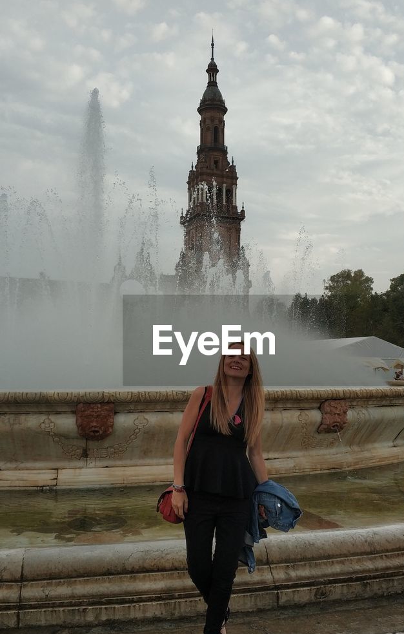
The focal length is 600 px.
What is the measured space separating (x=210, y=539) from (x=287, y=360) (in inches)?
392

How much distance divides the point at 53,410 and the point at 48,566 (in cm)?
252

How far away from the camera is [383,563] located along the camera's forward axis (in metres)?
3.33

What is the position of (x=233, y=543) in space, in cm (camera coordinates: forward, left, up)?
(256, -14, -98)

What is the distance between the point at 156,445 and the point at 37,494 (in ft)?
3.80

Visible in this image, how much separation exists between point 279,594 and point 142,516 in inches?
66.2

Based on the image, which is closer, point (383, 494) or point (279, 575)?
point (279, 575)

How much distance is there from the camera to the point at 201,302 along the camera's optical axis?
73.2 ft

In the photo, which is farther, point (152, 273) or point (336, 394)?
point (152, 273)

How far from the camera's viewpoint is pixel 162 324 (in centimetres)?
1696

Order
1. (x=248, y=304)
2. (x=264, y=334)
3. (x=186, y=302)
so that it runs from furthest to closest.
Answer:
1. (x=248, y=304)
2. (x=186, y=302)
3. (x=264, y=334)

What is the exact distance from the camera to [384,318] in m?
65.7

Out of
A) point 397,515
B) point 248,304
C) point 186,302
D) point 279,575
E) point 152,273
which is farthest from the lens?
point 248,304

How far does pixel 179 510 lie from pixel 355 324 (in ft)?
230

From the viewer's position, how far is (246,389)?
2.79 metres

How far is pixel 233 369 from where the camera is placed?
2751 mm

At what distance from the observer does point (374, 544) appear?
3.38m

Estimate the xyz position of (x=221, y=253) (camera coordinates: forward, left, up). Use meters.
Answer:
(79.89, -2.52, 8.41)

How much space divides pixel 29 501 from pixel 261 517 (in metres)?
2.93

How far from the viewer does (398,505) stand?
5.05 meters

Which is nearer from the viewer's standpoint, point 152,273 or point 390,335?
point 152,273

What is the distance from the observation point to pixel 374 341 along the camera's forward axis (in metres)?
29.2

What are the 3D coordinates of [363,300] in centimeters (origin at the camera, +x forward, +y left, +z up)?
(7389, -1987, 202)
